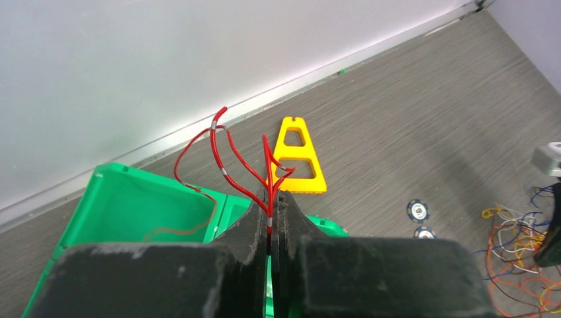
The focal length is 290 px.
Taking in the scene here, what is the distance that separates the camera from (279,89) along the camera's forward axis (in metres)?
0.503

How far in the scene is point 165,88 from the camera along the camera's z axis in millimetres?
353

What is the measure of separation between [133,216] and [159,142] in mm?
119

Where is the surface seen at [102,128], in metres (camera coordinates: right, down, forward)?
(-0.222, -0.038, 0.355)

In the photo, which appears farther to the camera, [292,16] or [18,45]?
[292,16]

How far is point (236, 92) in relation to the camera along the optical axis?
1.496ft

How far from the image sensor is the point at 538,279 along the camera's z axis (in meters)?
0.481

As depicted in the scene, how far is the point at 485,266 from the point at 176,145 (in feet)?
1.781

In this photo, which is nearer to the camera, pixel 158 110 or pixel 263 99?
pixel 158 110

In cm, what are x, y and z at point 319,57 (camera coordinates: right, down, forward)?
(6.8, -18.0, 50.4)

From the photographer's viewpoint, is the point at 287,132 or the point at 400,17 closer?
the point at 287,132

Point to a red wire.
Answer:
(213, 129)

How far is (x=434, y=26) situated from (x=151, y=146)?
643 millimetres

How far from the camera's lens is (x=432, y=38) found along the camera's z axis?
2.023 ft

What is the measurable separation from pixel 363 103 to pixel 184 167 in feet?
1.095

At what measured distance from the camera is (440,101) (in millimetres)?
564

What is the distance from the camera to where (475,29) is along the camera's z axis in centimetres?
65.3

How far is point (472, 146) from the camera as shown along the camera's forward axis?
0.544 m
